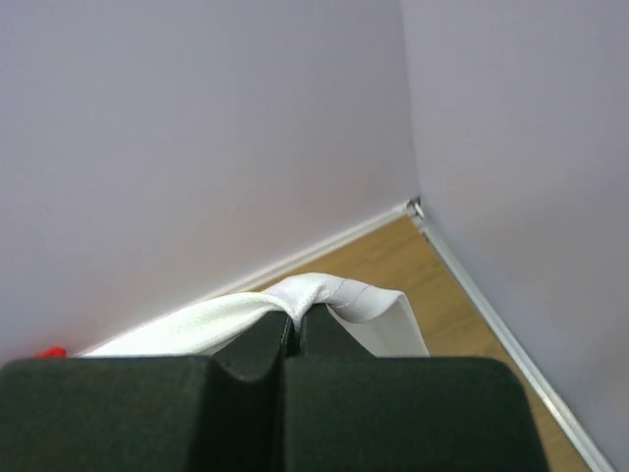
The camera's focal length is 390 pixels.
Which of the surface at [463, 136] and the surface at [335, 196] is the camera farther from?
=> The surface at [335, 196].
Estimate the distance from the camera to the surface at [191, 178].
=> 564 mm.
Straight-line distance, the surface at [191, 178] to the surface at [267, 352]?
=> 525 mm.
how far apart the surface at [463, 136] and the surface at [508, 71]
=> 139 mm.
So how far away from us is the surface at [508, 71] in this picture?
=> 355 mm.
does the camera sit more than 230 mm from the surface at [194, 329]
Write 1 for yes and 0 for no.
=> 0
